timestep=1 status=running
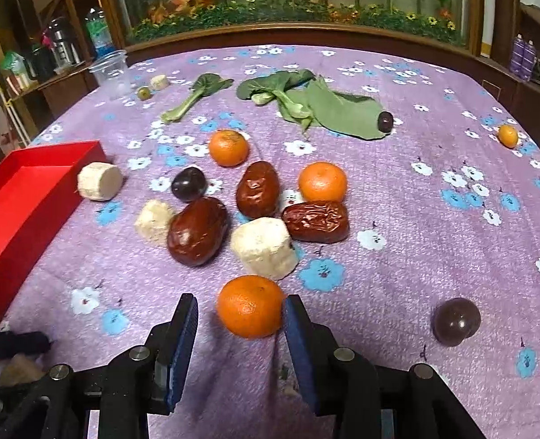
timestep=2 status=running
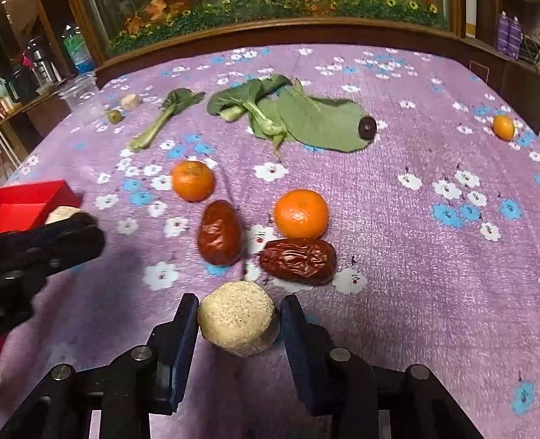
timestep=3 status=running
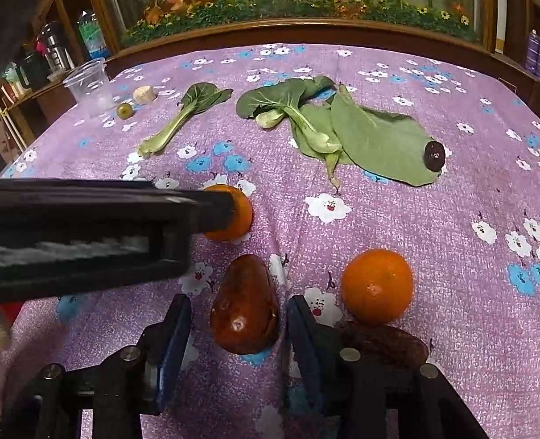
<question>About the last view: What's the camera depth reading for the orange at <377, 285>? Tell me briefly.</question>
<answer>Looks like 10.5 cm.</answer>
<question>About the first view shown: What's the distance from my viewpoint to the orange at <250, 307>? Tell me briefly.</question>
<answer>About 11.9 cm from the camera.</answer>
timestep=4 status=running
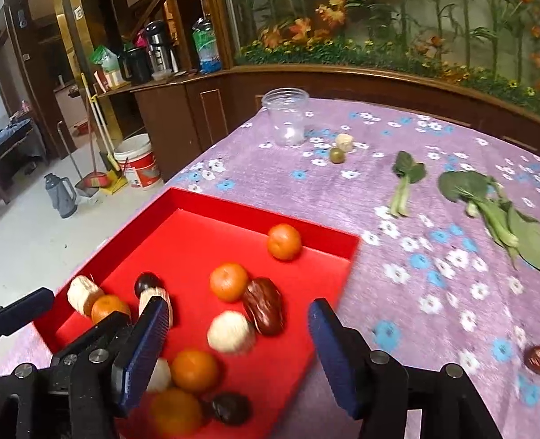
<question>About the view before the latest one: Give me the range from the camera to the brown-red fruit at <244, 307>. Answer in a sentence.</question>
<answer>Its depth is about 10.2 cm.</answer>
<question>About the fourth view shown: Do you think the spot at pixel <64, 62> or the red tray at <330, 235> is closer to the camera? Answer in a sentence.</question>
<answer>It's the red tray at <330, 235>.</answer>
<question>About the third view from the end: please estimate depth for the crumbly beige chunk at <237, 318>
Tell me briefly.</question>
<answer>10.4 cm from the camera.</answer>
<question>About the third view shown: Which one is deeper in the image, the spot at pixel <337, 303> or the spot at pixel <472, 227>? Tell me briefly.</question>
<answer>the spot at pixel <472, 227></answer>
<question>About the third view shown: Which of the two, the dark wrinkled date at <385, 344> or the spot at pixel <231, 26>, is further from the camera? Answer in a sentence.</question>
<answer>It would be the spot at pixel <231, 26>.</answer>
